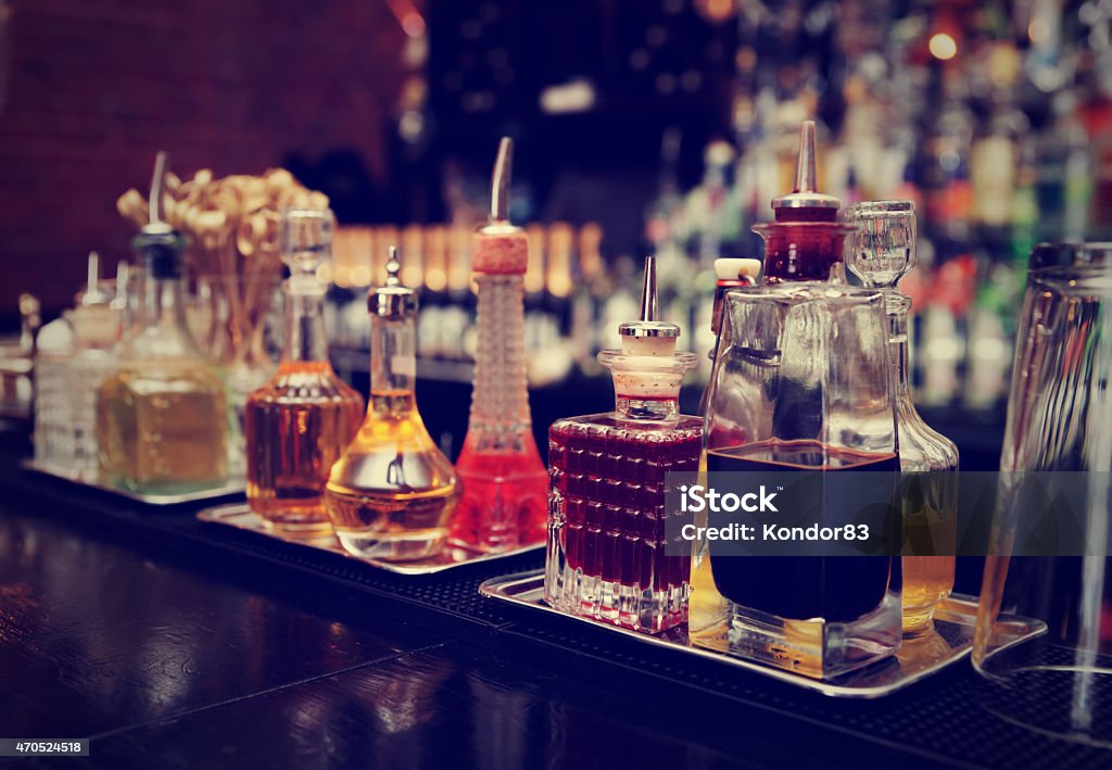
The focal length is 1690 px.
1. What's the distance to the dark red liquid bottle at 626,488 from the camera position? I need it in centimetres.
roughly 78.4 centimetres
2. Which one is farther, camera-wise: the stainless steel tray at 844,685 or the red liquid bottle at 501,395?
the red liquid bottle
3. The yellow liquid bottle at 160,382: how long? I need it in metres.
roughly 0.217 metres
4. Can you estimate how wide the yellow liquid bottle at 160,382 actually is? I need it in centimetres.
roughly 7.9 centimetres
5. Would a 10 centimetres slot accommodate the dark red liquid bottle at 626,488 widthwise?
yes
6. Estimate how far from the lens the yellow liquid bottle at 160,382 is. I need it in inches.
roughly 41.6 inches
